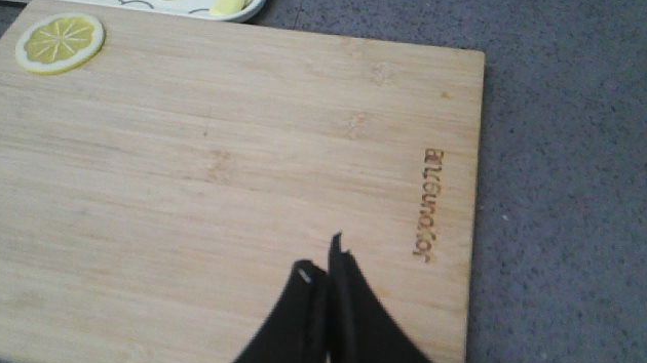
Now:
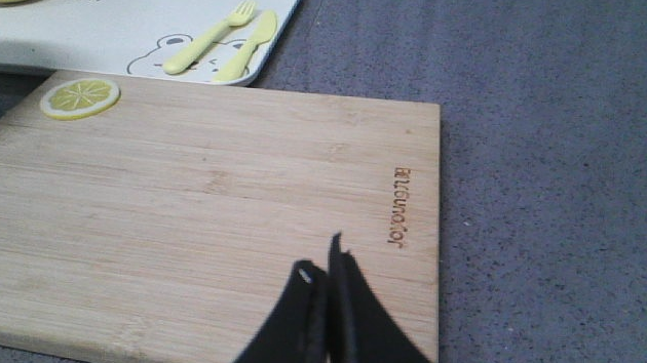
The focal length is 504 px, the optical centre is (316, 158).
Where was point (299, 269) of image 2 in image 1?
on the gripper
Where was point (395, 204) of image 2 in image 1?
[424, 201]
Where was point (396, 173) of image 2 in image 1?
[427, 157]
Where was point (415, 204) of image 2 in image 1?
[447, 202]
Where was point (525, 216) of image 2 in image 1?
[574, 209]
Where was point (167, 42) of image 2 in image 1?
out of view
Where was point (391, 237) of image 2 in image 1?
[417, 247]
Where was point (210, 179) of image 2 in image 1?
[212, 163]
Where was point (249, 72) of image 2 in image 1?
out of view
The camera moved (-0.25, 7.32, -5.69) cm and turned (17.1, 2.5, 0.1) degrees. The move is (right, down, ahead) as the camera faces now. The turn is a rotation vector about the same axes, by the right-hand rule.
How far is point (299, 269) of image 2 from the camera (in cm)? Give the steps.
Match in image 1: it moves with the camera, so can't triangulate
Depth by eye ≈ 10.7 cm
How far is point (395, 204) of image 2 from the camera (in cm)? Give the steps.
Match in image 1: (424, 201)
Lens distortion: small
Corrected for the turn = (424, 201) rotated by (-17.1, -2.5, -0.1) degrees = (408, 360)
Parallax in y = 360 - 204 = 156 px
Pixels from centre = 360 - 158 = 202 px
Depth = (focal length * move down - pixels from centre * move ahead) / parallax = (504 * 7.32 - 202 * (-5.69)) / 156 = (3689.28 - (-1149.38)) / 156 = 4838.66 / 156 = 31.0 cm
